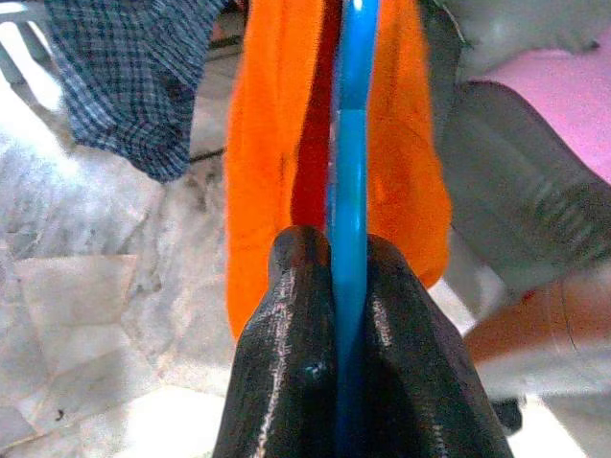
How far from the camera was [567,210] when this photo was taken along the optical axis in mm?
625

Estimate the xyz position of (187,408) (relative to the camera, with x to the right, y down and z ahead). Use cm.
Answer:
(-23.9, 36.4, 78.5)

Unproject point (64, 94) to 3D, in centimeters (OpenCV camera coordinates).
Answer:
(-31.4, -17.6, 50.6)

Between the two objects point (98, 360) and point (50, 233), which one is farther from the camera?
point (50, 233)

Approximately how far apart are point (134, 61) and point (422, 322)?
63.5 centimetres

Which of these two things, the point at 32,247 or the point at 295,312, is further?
the point at 32,247

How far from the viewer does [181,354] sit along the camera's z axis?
33.61 inches

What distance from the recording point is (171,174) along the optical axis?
0.727m

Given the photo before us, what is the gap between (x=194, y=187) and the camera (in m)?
1.199

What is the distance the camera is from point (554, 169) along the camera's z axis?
0.621m

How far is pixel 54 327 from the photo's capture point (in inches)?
35.37

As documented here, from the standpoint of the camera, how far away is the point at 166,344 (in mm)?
868

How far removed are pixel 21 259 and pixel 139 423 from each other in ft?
1.897

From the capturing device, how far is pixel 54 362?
2.783 feet

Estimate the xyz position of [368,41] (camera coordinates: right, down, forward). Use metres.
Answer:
(0.012, -0.034, 0.071)

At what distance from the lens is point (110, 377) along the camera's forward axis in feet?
2.705

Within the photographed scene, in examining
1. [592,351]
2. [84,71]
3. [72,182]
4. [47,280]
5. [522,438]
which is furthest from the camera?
[72,182]

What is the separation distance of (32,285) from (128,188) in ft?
1.228

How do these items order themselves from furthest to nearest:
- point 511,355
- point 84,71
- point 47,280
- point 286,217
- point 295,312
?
point 47,280 → point 84,71 → point 511,355 → point 286,217 → point 295,312

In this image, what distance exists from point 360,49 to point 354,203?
0.028 m

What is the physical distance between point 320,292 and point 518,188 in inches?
29.39

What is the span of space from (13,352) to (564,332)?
3.413ft

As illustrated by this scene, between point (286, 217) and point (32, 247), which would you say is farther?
point (32, 247)
